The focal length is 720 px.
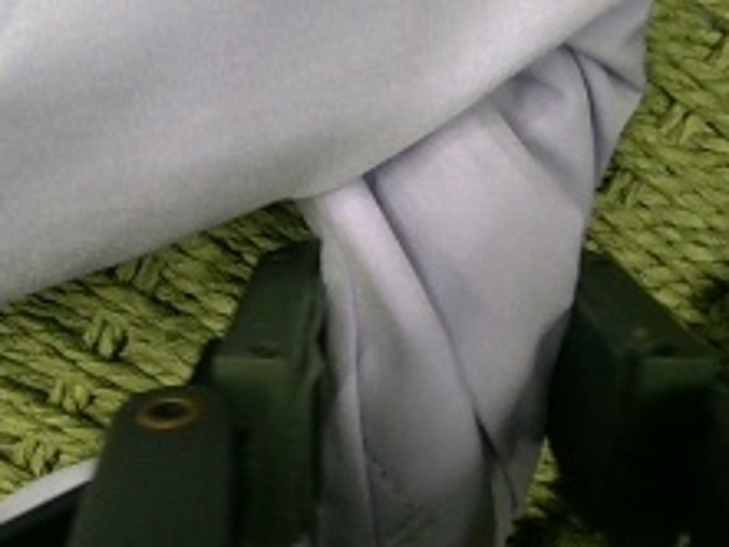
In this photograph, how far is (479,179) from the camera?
0.071 m

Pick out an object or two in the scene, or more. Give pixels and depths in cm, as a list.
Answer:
- purple cloth (456,304): 7.5 cm

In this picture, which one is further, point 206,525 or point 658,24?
point 658,24

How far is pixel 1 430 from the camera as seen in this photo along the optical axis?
11.7 cm

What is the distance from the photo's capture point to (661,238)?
11.3 cm

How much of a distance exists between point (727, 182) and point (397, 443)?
0.070 metres

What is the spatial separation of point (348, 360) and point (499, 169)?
26 millimetres

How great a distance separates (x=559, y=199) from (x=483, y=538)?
0.132 ft

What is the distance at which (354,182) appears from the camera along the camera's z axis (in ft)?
0.232

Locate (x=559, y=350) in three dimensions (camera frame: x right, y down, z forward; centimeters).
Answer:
(2.3, 0.9, 8.3)

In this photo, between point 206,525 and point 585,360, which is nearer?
point 206,525

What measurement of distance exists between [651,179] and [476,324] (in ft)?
0.166

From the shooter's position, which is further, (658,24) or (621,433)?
(658,24)

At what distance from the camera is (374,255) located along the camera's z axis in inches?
2.85

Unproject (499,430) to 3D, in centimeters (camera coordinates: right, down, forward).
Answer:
(1.5, 1.8, 8.0)

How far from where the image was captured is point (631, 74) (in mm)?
76

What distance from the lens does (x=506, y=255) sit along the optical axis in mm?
74

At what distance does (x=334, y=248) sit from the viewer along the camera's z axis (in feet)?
0.248
